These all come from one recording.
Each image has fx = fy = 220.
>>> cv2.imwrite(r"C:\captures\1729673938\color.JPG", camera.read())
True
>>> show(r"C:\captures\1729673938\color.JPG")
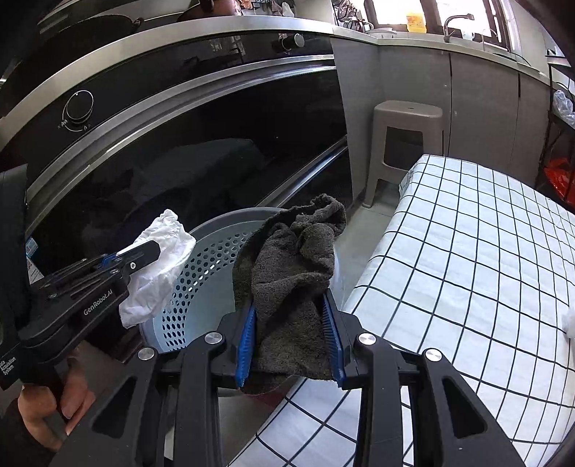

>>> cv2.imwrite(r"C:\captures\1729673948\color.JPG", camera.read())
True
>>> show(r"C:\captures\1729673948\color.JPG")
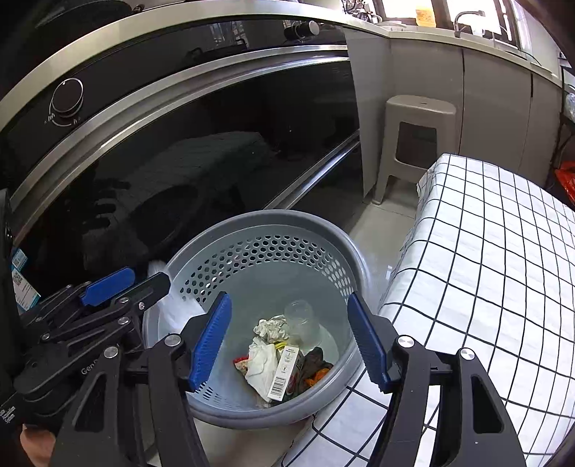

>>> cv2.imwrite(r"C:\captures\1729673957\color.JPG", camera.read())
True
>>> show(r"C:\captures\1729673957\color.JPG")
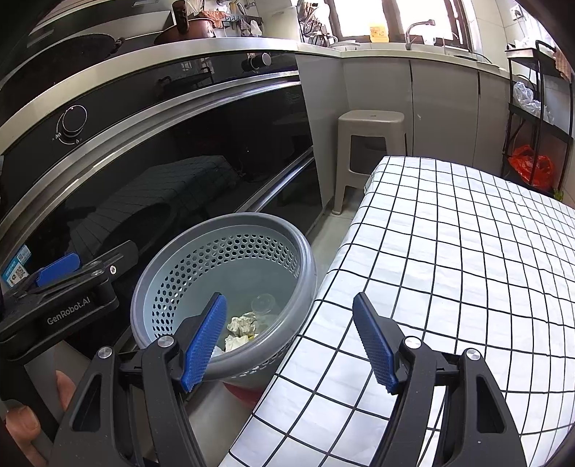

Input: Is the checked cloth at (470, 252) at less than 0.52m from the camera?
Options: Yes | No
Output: Yes
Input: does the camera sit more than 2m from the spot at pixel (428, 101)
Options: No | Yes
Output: No
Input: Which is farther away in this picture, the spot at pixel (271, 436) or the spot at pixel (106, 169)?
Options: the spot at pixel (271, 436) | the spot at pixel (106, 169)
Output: the spot at pixel (106, 169)
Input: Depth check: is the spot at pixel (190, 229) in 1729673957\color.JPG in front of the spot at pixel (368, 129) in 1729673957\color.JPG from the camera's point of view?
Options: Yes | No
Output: Yes
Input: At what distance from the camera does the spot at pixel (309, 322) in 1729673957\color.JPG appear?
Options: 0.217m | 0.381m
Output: 0.217m
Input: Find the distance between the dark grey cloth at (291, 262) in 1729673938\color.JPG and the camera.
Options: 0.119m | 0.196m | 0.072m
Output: 0.119m
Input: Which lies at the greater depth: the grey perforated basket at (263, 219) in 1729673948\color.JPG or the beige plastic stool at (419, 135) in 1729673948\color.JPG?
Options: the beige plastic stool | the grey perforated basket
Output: the beige plastic stool
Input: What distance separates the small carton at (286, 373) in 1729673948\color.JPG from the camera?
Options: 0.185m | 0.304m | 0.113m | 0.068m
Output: 0.304m
